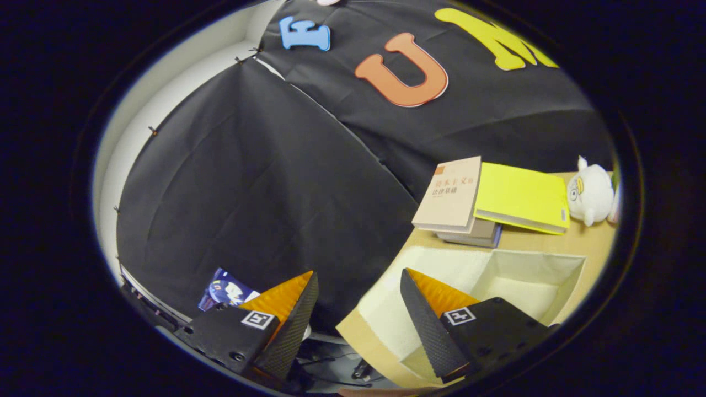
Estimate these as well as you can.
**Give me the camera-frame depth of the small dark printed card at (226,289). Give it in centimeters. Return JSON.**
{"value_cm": 52.7}

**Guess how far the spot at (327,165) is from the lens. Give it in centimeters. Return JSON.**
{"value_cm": 76.4}

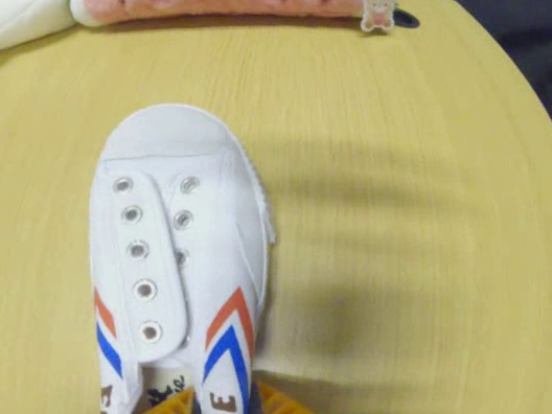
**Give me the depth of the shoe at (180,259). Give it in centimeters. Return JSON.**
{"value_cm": 13.0}

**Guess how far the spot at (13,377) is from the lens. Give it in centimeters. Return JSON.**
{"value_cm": 12.5}

